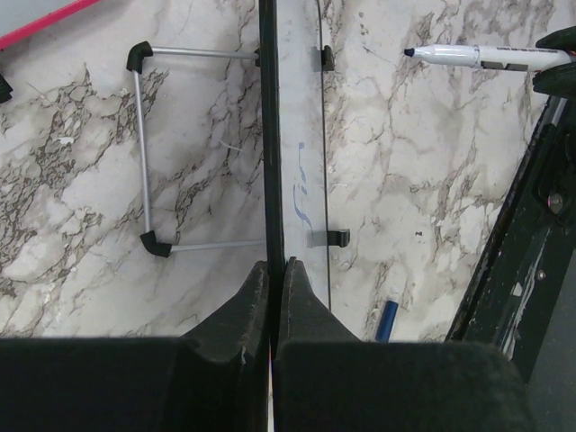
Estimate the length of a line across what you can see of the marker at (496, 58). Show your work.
True size ≈ 7.6 cm
Endpoints: (404, 53), (570, 62)
Size in the image = sqrt((570 - 404)^2 + (62 - 53)^2) = 166 px
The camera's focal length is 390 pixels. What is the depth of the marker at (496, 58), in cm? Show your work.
Depth = focal length * true size / size in the image = 390 * 7.6 / 166 = 17.9 cm
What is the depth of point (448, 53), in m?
0.168
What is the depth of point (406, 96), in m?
0.413
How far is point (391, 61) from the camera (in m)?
0.406
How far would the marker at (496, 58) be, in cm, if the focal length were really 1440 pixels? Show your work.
Depth = focal length * true size / size in the image = 1440 * 7.6 / 166 = 65.9 cm
